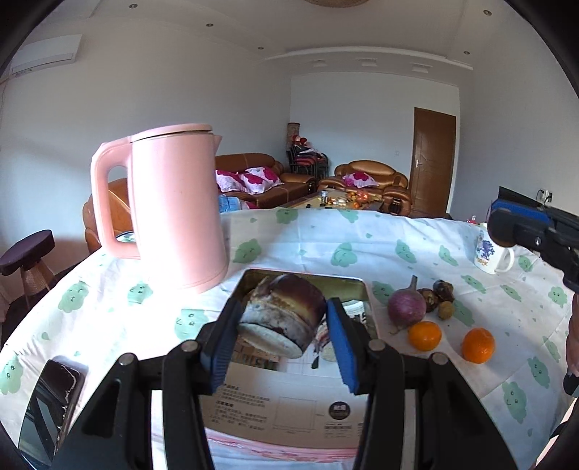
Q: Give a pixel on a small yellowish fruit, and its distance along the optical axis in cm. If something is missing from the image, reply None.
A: (446, 310), 23.2 centimetres
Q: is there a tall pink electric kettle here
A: Yes
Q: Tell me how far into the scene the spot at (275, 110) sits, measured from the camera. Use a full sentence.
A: The camera's distance to the spot at (275, 110) comes out to 374.5 centimetres.
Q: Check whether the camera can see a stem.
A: Yes
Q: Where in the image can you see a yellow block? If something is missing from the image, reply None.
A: None
